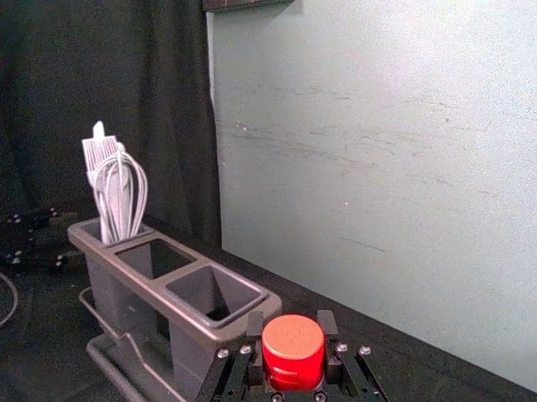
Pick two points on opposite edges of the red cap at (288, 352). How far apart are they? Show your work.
True span: about 2.5 cm
Opposite edges: (262, 352), (325, 352)
Span in pixels = 325 - 262 = 63 px
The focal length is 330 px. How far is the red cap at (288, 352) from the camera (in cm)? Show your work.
Distance = focal length * true span / span in pixels = 330 * 2.5 / 63 = 13.1 cm
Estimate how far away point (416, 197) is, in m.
0.664
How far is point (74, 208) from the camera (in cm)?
76.7
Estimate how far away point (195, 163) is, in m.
0.971
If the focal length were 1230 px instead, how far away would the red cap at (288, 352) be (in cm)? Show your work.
Distance = focal length * true span / span in pixels = 1230 * 2.5 / 63 = 48.8 cm
